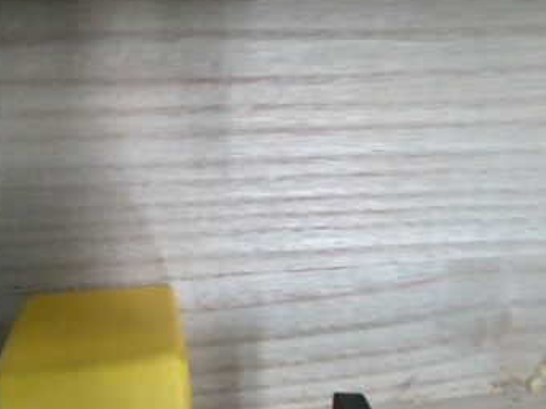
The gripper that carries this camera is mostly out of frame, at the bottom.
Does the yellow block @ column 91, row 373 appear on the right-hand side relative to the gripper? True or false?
false

